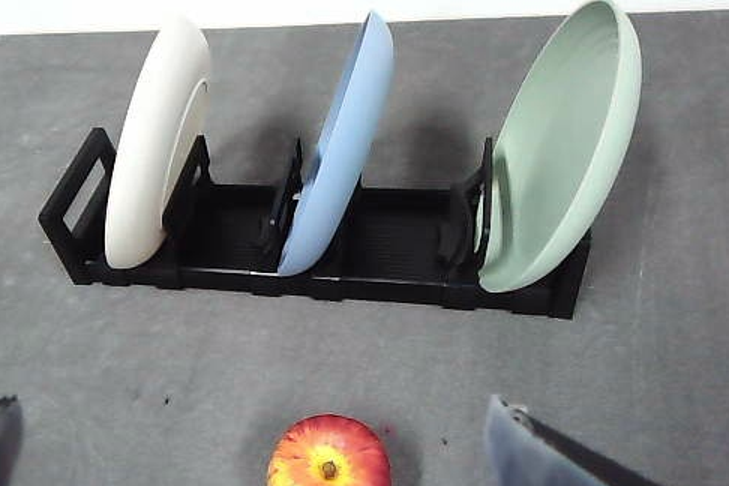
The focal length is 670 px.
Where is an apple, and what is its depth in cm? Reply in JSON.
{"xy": [329, 470], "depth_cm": 37.3}
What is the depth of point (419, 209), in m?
0.573
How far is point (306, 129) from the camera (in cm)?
67.7
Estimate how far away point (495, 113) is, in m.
0.646
